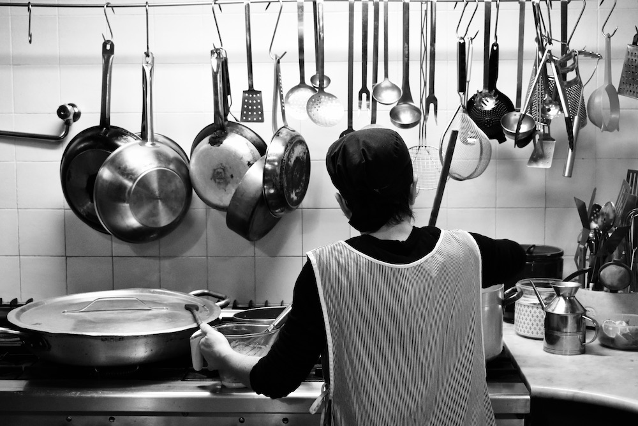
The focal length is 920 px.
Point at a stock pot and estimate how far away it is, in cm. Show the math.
Position in the image: (495, 317)
Endpoints: (488, 360), (500, 284)
Size in pixels = √((500 − 488)² + (360 − 284)²) = 77 px
Real size ≈ 18.7 cm
Depth = focal length × real size / size in pixels = 920 × 18.7 / 77 = 223.4 cm
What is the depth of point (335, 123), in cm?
268.3
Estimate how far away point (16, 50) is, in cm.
280.4
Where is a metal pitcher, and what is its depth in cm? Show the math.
Position in the image: (565, 321)
Endpoints: (561, 281), (569, 354)
Size in pixels = √((569 − 561)² + (354 − 281)²) = 73 px
Real size ≈ 18.8 cm
Depth = focal length × real size / size in pixels = 920 × 18.8 / 73 = 236.9 cm
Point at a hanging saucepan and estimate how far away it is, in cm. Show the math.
Position in the image: (92, 151)
Endpoints: (77, 214), (113, 44)
Size in pixels = √((113 − 77)² + (214 − 44)²) = 174 px
Real size ≈ 52.0 cm
Depth = focal length × real size / size in pixels = 920 × 52.0 / 174 = 274.9 cm
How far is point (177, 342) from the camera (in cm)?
221.9
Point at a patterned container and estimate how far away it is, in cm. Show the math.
Position in the image: (532, 307)
Endpoints: (526, 336), (539, 278)
Size in pixels = √((539 − 526)² + (336 − 278)²) = 59 px
Real size ≈ 16.4 cm
Depth = focal length × real size / size in pixels = 920 × 16.4 / 59 = 255.7 cm
